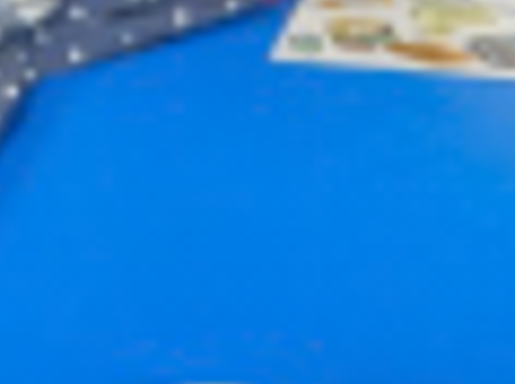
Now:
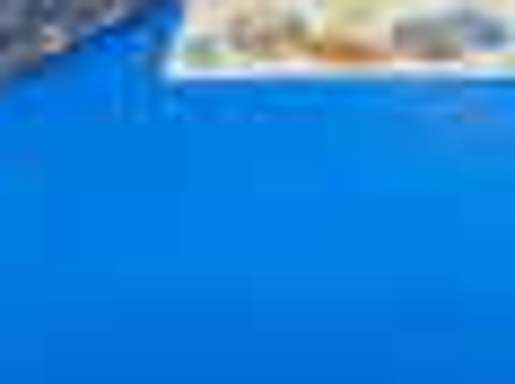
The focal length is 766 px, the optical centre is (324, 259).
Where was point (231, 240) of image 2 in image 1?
[314, 172]
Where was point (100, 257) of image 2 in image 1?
[204, 175]
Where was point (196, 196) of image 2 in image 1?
[289, 141]
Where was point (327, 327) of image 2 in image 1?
[385, 238]
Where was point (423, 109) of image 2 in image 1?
[486, 100]
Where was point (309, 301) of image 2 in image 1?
[373, 219]
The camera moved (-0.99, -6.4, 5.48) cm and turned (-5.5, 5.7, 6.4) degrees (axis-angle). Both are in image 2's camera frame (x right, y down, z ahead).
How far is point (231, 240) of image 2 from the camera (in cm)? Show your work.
In image 1: (314, 172)
Lens distortion: small
With the camera's turn undone = (314, 172) rotated by (5.5, -5.7, -6.4) degrees = (223, 102)
Disparity in y = 102 − 240 = -138 px
Pixels from centre = 102 − 259 = -157 px
Depth = (focal length × move down − pixels from centre × move ahead) / disparity = (766 × (-6.4) − (-157) × 5.48) / (-138) = (-4902.4 − (-860.36)) / (-138) = -4042.04 / (-138) = 29.3 cm
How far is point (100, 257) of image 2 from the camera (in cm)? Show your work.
In image 1: (204, 175)
Lens distortion: too large to triangulate
Estimated depth ≈ 29.1 cm
